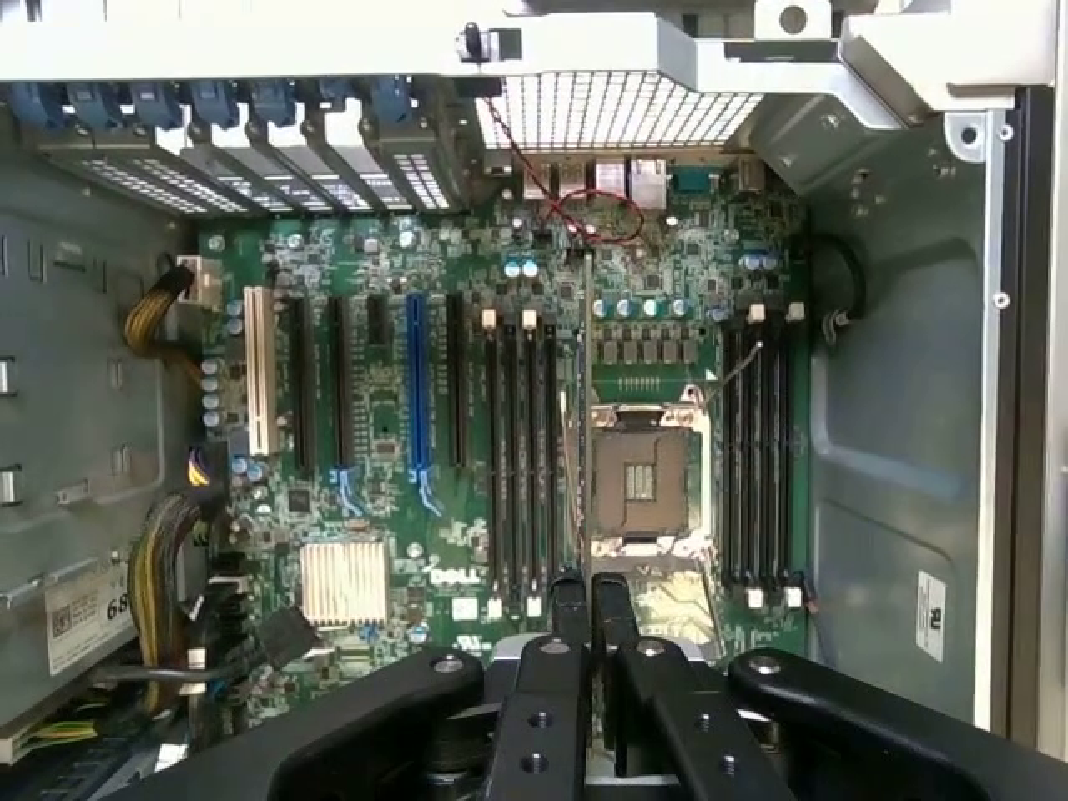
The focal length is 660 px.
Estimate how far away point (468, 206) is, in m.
0.339
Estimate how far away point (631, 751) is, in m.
0.102
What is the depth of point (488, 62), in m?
0.195
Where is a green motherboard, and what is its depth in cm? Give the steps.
Position in the image: (488, 404)
Edges: (230, 471), (807, 410)
Span in pixels = sqrt((807 - 230)**2 + (471 - 410)**2) = 580 px
Physical span ~ 30.8 cm
Depth = focal length * physical span / span in pixels = 660 * 30.8 / 580 = 35.0 cm
